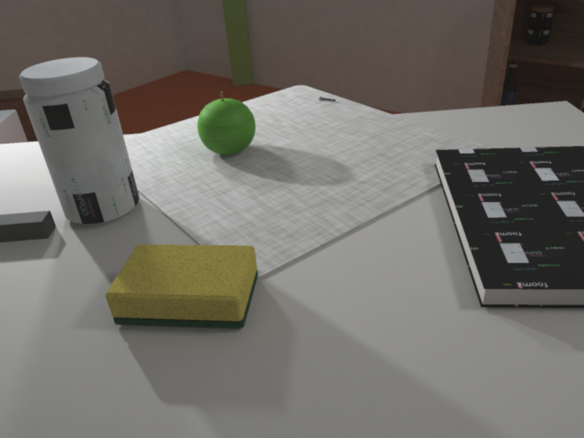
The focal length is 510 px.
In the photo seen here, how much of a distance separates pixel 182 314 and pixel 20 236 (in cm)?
20.9

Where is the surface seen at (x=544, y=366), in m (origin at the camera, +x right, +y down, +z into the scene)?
(0.148, 0.086, 0.299)

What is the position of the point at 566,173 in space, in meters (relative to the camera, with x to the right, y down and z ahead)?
(0.242, -0.040, 0.452)

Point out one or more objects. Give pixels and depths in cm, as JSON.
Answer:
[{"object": "jar", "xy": [81, 139], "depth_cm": 42.0}, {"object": "sponge", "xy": [185, 286], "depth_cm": 33.8}]

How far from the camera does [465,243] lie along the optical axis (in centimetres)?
39.2

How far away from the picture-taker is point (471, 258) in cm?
37.3

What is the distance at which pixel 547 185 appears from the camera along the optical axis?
0.437 meters

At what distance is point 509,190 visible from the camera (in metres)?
0.434

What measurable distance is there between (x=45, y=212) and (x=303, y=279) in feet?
0.809

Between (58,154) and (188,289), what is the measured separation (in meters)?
0.184

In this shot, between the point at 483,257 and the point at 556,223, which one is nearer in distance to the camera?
the point at 483,257

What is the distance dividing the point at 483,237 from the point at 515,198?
2.63 inches

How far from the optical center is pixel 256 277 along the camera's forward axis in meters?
0.380

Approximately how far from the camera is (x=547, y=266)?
13.64 inches

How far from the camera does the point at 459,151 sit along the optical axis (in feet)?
1.651

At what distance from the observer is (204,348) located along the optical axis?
0.330 meters

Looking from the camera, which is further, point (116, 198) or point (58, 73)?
point (116, 198)

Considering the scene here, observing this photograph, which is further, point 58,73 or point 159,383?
point 58,73
